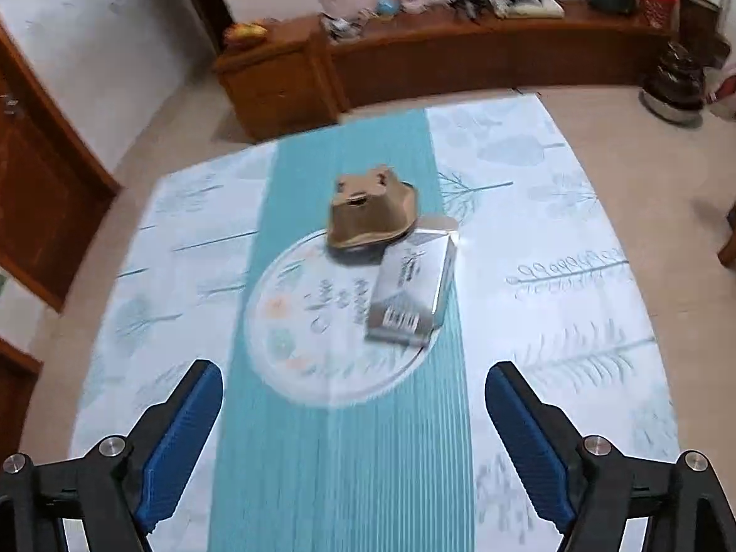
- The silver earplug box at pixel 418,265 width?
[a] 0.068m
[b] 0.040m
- [a]
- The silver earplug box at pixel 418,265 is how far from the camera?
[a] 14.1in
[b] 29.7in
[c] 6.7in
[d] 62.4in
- [a]
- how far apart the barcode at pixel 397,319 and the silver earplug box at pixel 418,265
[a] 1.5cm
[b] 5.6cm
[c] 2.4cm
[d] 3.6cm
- [b]
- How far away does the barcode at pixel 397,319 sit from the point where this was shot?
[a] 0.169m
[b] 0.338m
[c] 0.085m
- [b]
